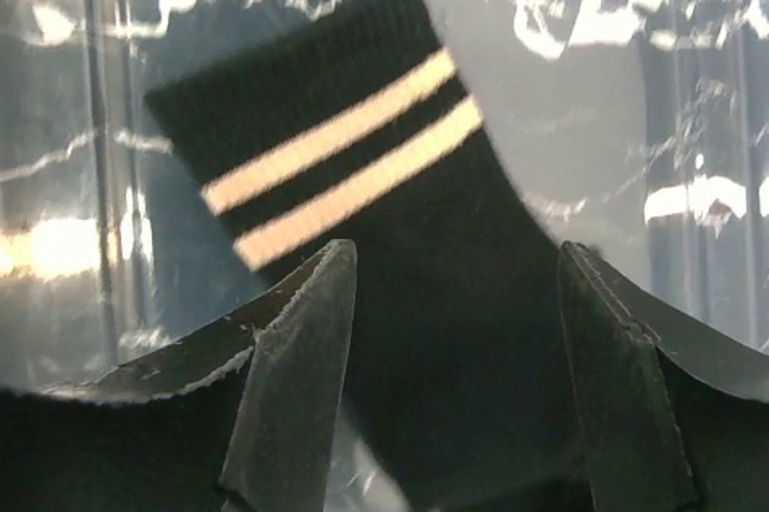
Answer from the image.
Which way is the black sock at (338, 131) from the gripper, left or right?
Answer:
left
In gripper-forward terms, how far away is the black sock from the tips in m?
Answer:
approximately 0.038 m
